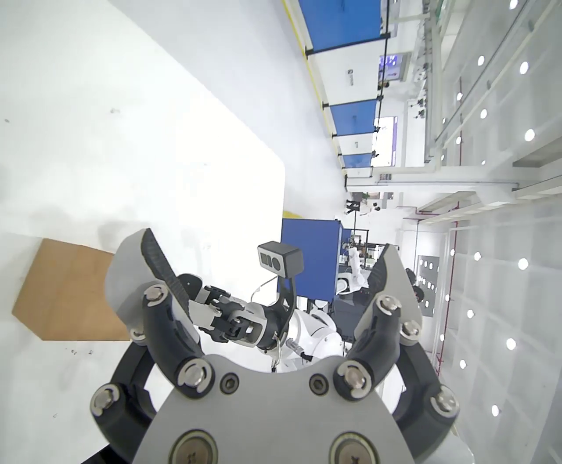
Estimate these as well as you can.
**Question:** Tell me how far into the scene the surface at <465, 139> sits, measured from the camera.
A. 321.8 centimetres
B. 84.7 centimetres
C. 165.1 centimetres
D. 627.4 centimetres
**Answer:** D

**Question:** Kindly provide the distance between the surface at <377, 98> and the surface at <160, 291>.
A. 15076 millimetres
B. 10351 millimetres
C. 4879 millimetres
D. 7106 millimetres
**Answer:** C

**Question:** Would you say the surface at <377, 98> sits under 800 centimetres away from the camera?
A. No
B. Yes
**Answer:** B

